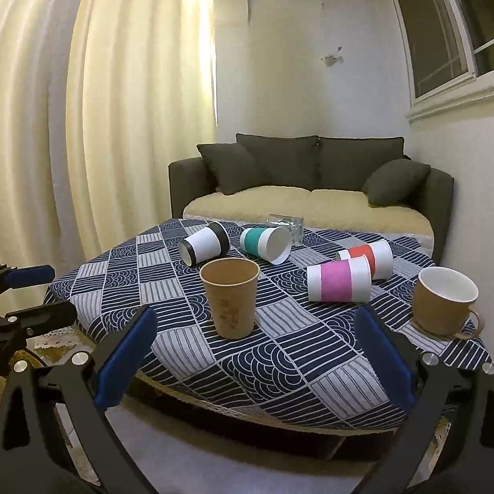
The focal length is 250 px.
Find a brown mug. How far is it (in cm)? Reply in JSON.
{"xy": [443, 299], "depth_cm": 22.6}
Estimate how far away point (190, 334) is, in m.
0.301
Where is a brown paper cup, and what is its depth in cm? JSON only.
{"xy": [233, 315], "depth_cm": 27.6}
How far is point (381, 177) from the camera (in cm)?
102.7
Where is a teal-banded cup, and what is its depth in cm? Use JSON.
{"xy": [271, 245], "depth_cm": 47.2}
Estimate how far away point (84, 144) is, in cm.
81.7
